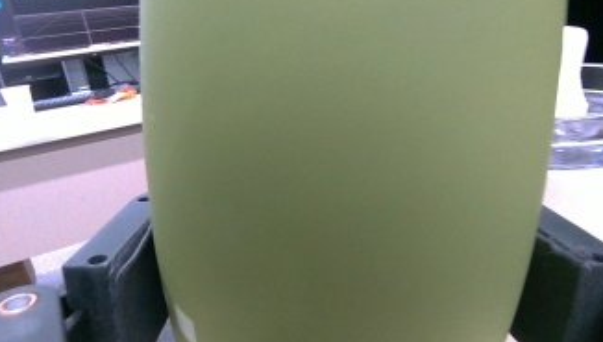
Which one is more distant from the lens: the monitor @ (61, 4) or point (71, 71)?
Answer:
The farther one is point (71, 71).
Which one is more distant from the lens: point (73, 52) or point (41, 148)?
Answer:
The farther one is point (73, 52).
Which one is more distant from the lens: point (84, 143) or point (84, 47)?
Answer:
The farther one is point (84, 47).
Which one is more distant from the lens: point (596, 322) or point (61, 169)?
Answer:
The farther one is point (61, 169).
Based on this photo, what's the distance between point (73, 52) and the monitor @ (61, 4)?
Answer:
Best guess: 0.17 meters.
Based on this photo, what's the distance between point (596, 322) and point (41, 148)?
Answer:
It comes to 1.38 meters.
need distance point (84, 143) to point (84, 47)
Answer:
roughly 0.49 meters
